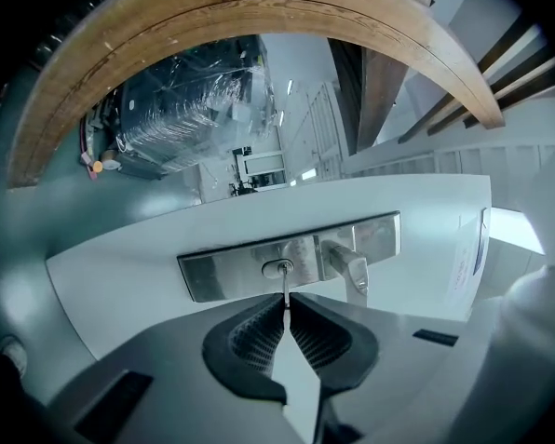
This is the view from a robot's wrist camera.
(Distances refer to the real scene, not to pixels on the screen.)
I want to know how far point (314, 211) is from point (282, 223). roughly 4.4 cm
If I'm looking through this camera, how far away is point (188, 310)? roughly 17.6 cm
Estimate depth: point (282, 223). roughly 17.4 cm
Where along the depth axis is point (355, 165), counting from the camera? roughly 184.1 cm
the depth at point (314, 211)? roughly 17.7 cm
What depth does the camera see point (275, 288) at? roughly 17.5 cm
At what distance from the camera does point (387, 248) appear? roughly 18.7 cm
